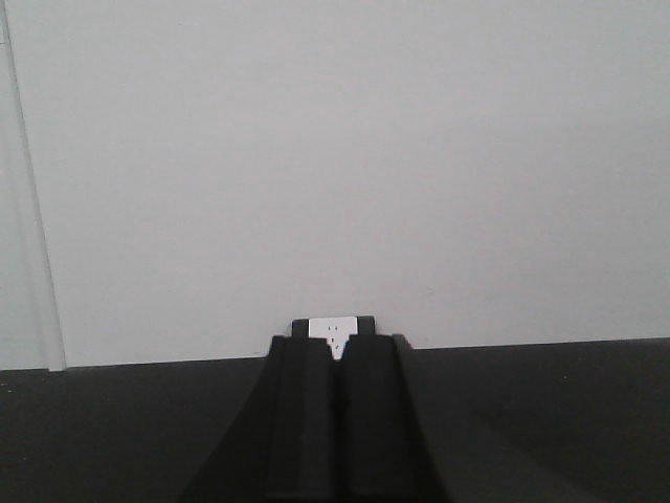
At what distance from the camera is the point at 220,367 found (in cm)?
90.8

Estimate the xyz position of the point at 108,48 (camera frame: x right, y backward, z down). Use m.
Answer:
(-0.370, -0.848, -0.303)

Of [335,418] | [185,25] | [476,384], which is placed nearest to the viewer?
[335,418]

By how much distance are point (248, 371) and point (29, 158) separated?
1.703 feet

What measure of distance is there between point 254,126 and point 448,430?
0.826 meters

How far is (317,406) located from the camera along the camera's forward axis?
90 millimetres

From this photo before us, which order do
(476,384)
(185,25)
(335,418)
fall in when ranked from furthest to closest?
(185,25) → (476,384) → (335,418)

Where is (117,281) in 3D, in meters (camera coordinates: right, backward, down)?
(-0.386, -0.919, 0.083)

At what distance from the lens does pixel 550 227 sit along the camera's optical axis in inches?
34.59

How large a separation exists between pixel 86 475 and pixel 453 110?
2.416 feet

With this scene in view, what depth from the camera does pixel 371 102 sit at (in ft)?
2.792

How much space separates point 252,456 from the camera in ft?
0.254

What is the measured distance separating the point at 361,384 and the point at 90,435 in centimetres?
75.9

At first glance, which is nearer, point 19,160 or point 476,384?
point 476,384

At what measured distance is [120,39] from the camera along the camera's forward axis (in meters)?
0.845

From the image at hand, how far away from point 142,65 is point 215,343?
49.2cm

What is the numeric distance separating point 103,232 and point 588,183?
829mm

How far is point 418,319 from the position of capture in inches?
36.13

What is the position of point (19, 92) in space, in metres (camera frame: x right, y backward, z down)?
(-0.526, -0.865, -0.236)

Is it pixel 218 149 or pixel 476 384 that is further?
pixel 218 149

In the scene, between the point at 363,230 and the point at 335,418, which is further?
the point at 363,230

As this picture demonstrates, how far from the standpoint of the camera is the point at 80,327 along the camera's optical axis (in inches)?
36.90

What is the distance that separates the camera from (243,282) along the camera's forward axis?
2.998ft
